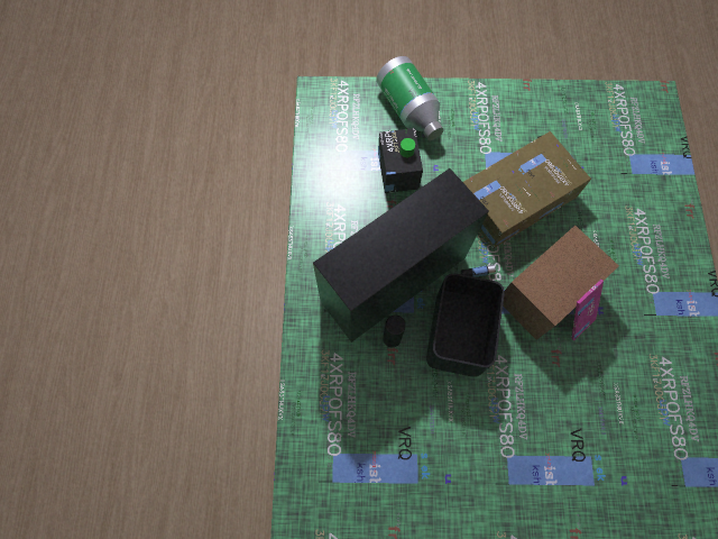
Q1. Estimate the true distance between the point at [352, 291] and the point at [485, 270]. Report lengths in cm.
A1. 26.2 cm

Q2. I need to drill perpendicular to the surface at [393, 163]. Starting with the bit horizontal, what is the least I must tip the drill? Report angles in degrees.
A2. 90 deg

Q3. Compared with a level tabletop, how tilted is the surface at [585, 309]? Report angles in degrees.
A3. 69 deg

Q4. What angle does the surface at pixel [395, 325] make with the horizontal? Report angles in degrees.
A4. 0 deg

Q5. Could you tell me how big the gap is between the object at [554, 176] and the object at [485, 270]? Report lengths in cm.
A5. 2.9 cm

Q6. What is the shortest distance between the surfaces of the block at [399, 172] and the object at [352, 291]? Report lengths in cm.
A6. 6.0 cm

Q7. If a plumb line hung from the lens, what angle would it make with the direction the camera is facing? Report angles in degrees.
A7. 20 deg

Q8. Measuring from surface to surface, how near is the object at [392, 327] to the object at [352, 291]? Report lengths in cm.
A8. 1.7 cm

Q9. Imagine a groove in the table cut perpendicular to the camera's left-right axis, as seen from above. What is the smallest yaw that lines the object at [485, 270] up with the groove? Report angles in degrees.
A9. 79 deg

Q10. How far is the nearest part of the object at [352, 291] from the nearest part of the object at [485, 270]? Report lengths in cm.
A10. 1.2 cm

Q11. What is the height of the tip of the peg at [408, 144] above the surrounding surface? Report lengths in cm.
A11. 1.9 cm

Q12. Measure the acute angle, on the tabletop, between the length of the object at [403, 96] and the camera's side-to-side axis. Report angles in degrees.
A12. 62 deg

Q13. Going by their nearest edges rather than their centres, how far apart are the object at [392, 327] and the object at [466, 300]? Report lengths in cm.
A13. 4.0 cm

